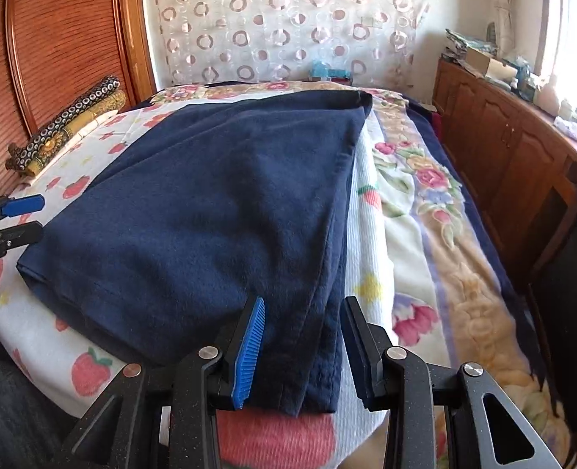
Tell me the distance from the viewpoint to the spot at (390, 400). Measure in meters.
~0.061 meters.
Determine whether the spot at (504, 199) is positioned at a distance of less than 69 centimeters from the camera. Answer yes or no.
No.
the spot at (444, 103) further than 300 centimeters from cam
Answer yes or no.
No.
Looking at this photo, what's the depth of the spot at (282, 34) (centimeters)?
~157.8 centimeters.
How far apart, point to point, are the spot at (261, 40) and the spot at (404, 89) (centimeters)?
~118.8 centimeters.
